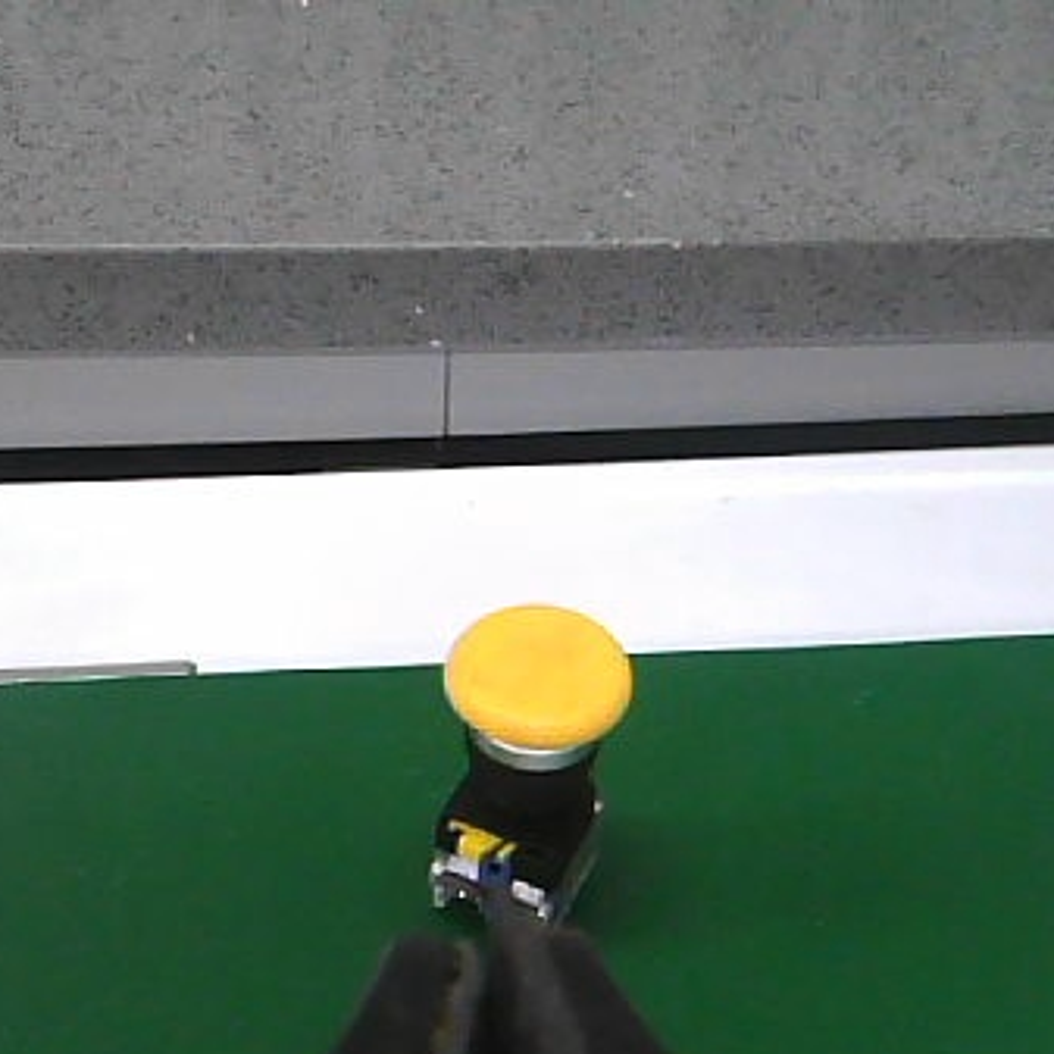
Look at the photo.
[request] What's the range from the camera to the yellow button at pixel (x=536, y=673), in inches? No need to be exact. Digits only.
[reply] 12
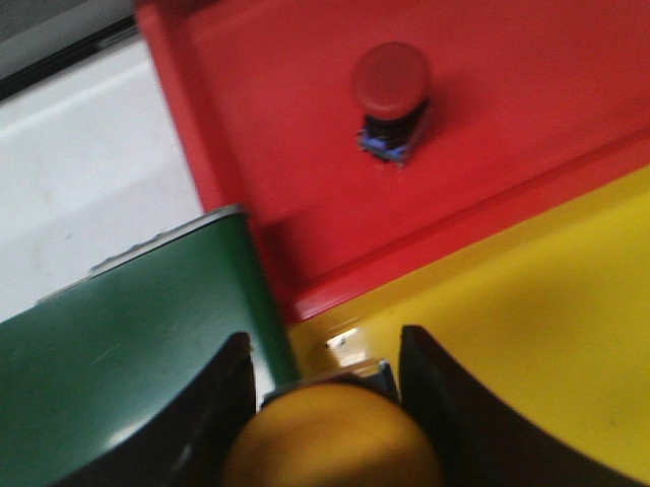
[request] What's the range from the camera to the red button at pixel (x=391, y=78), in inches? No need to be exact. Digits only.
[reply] 9
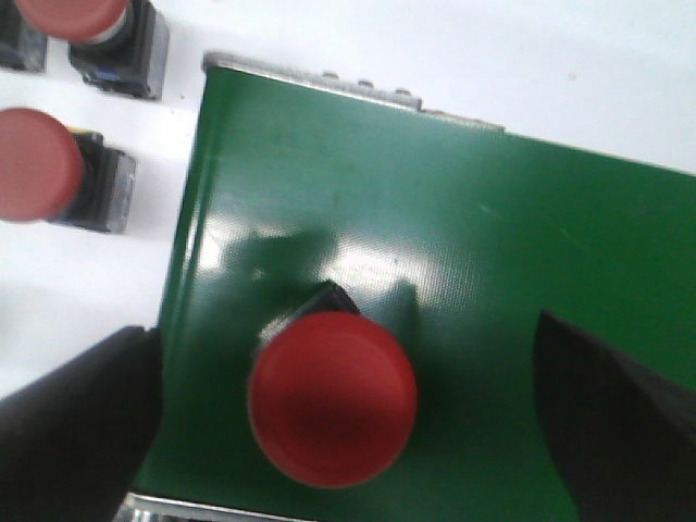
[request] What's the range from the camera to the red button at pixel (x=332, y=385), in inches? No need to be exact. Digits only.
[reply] 5
